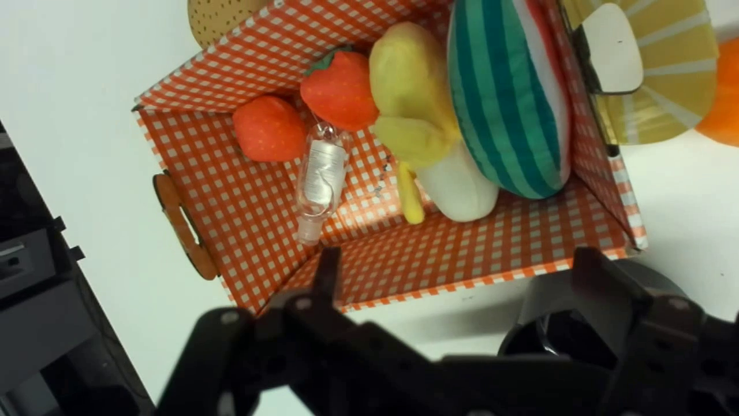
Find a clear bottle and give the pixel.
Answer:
(323, 174)

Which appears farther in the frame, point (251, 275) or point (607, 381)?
point (251, 275)

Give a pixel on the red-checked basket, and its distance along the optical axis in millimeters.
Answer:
(222, 168), 325 millimeters

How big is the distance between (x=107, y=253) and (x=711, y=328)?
588mm

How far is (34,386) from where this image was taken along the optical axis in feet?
7.43

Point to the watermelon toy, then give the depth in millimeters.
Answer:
(508, 98), 195 millimeters

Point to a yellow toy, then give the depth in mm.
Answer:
[413, 75], 241 mm

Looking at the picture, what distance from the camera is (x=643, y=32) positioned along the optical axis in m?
0.16

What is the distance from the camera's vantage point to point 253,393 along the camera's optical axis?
4.39 inches

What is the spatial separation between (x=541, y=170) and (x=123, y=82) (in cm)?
40.2

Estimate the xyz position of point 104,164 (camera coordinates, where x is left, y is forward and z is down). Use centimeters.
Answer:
(29.7, 47.2, -5.0)

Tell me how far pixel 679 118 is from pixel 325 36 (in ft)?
0.63

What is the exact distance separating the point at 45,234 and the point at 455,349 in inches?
82.71

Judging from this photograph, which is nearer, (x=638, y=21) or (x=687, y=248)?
(x=638, y=21)

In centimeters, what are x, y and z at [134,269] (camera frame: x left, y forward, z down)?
(28.7, 51.5, 7.4)

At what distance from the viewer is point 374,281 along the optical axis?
282 millimetres

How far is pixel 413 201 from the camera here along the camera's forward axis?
29.1 cm

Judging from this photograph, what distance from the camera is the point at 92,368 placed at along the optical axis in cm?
232.7

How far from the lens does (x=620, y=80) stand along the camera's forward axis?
0.25 m

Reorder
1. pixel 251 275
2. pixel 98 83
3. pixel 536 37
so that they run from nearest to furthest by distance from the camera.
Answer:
pixel 536 37
pixel 251 275
pixel 98 83

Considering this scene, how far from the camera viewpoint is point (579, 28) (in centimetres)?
17.6
